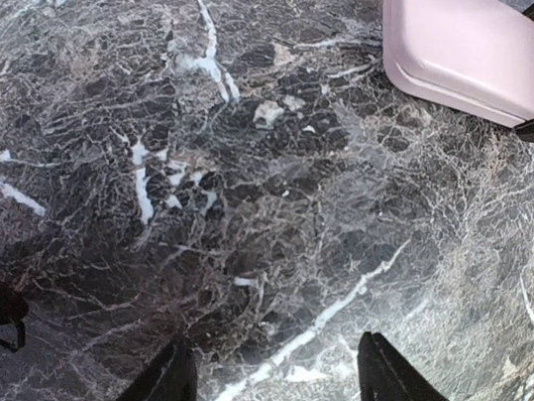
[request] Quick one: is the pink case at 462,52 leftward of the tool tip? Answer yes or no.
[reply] No
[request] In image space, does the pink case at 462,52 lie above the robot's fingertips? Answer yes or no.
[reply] Yes.
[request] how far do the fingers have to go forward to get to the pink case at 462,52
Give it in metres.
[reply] The pink case at 462,52 is 0.095 metres ahead.
